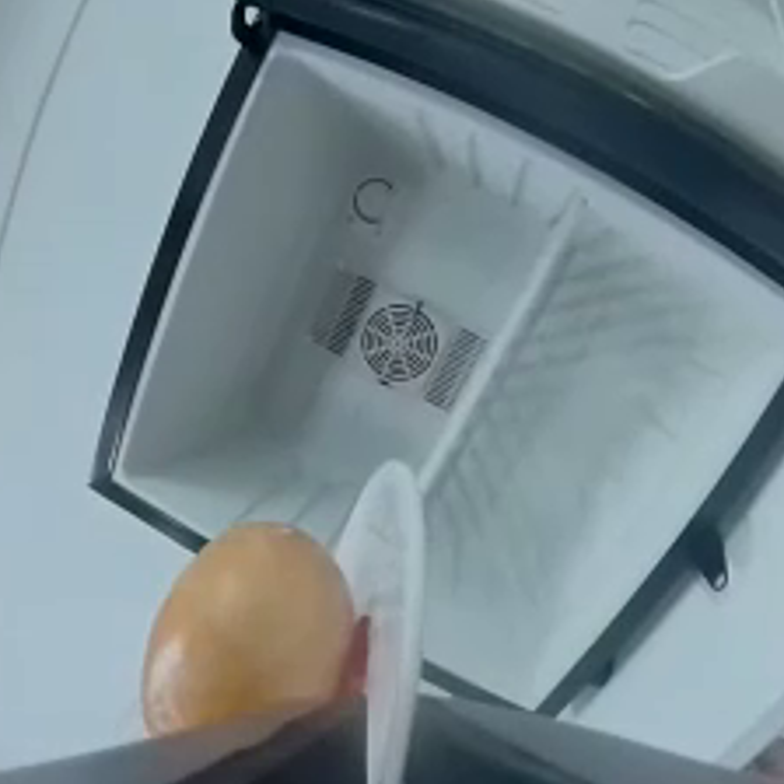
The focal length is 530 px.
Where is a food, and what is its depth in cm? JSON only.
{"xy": [250, 631], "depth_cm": 13.9}
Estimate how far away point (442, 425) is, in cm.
57.6
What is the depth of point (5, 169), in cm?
109.9
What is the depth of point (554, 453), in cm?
55.7
